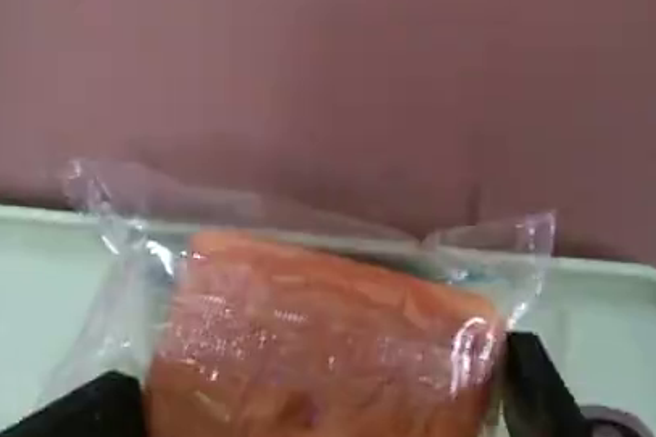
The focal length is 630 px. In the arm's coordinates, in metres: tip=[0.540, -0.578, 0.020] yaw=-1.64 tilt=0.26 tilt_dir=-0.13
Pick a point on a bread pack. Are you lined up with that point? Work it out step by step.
Bread pack: pixel (324, 389)
Where the gripper would land: (324, 340)
Gap right in the image ~ 0.001 m
Gap up in the image ~ -0.005 m
Image right, in the arm's axes = (cos(yaw), sin(yaw)) = (cos(-1.64), sin(-1.64)) = (-0.069, -0.998)
Image up, in the arm's axes = (-sin(yaw), cos(yaw)) = (0.998, -0.069)
Move = gap right * image right + gap up * image up = 0.001 * (-0.069, -0.998) + (-0.005) * (0.998, -0.069) = (-0.005, -0.001) m
Goal = tip + move = (0.540, -0.578) + (-0.005, -0.001) = (0.535, -0.579) m
Distance to move = sqrt((-0.005)**2 + (-0.001)**2) = 0.005 m
Lined up (within 0.02 m)? 0.005 < 0.02, so yes
